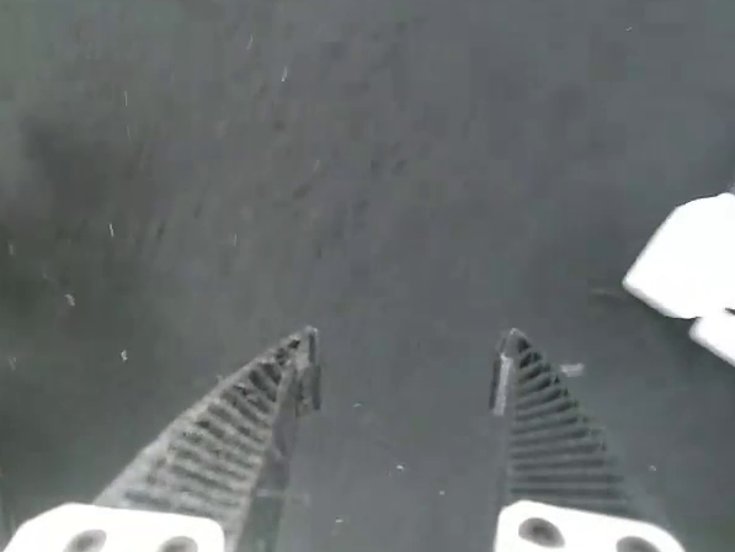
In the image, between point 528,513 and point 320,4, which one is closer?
point 528,513

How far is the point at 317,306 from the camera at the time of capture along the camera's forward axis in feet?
0.899

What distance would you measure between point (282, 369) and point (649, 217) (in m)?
0.225

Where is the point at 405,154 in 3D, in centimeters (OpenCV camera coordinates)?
(1.8, -5.9, 27.0)

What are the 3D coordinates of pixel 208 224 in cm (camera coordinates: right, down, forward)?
(-7.8, -2.5, 27.3)

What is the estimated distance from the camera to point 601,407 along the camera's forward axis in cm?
27.5

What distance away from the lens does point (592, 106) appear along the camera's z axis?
0.880 ft

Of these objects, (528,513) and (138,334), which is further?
(138,334)

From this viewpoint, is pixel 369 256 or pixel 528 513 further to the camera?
pixel 369 256

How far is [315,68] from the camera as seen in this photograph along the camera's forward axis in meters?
0.269

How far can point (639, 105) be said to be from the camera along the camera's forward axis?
26.8 cm

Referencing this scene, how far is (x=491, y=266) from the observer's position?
27.2 cm

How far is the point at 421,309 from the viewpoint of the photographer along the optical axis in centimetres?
27.3

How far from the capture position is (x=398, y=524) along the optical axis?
0.914 ft

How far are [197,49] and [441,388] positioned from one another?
20.2 cm

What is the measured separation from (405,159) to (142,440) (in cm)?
19.0

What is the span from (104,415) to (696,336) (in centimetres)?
29.0

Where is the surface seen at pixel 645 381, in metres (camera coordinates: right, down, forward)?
(0.135, 0.051, 0.274)

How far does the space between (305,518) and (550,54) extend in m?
0.255

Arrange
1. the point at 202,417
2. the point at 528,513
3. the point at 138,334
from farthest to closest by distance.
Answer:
the point at 138,334
the point at 202,417
the point at 528,513

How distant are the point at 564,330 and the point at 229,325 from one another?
0.536ft

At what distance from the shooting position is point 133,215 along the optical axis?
273 millimetres

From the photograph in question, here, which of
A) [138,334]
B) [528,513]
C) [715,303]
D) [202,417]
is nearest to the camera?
[528,513]
